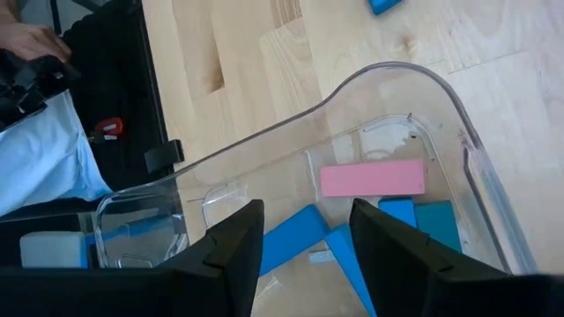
Based on the photo, the length of the pink block located at (386, 179) is estimated at seven centimetres.
From the camera's viewpoint, the farther of the pink block located at (386, 179) and the blue block located at (304, 229) is the blue block.
